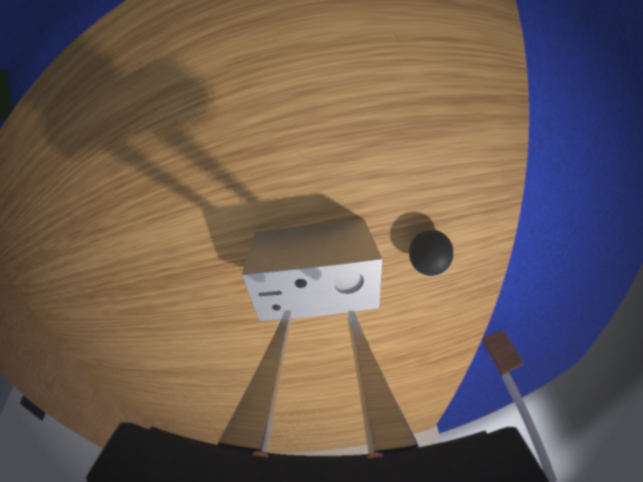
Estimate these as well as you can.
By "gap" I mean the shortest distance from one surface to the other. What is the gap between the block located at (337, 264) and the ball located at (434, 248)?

1.5 inches

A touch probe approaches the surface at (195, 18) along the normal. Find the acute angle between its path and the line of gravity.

0°

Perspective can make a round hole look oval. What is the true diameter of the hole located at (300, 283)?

0.4 inches

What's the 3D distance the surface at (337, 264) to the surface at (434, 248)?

3.5 inches

